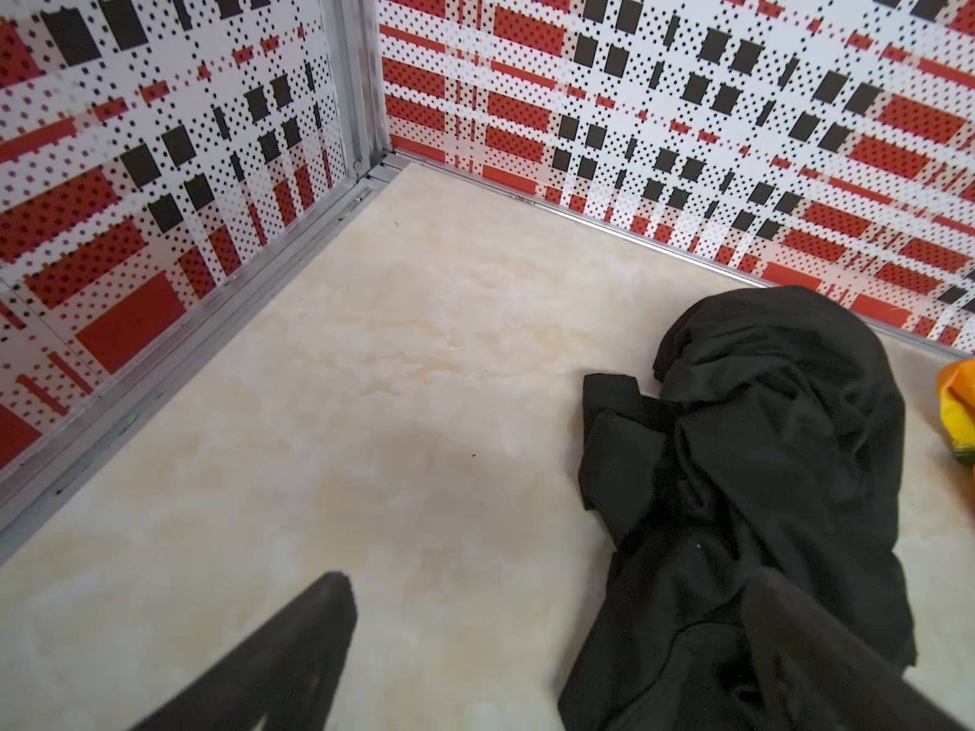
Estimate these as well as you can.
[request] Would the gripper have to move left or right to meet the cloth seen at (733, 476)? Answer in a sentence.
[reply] In the photo, the cloth seen at (733, 476) is found to the right of the gripper.
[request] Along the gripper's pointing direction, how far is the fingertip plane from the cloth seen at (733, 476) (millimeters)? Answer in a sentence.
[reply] Counting only the direction the gripper points, the cloth seen at (733, 476) is ahead of the jaw tips by 97 millimeters.
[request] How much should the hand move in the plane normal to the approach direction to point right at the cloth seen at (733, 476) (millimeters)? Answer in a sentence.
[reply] The alignment correction needed for the cloth seen at (733, 476) in the gripper's own frame is 95 millimeters to the right and 53 millimeters down.
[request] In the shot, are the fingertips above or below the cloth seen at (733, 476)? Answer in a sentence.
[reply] In the shot, the fingertips are below the cloth seen at (733, 476).
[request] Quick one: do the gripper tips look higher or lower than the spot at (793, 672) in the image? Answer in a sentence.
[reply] In the image, the gripper tips appear higher than the spot at (793, 672).
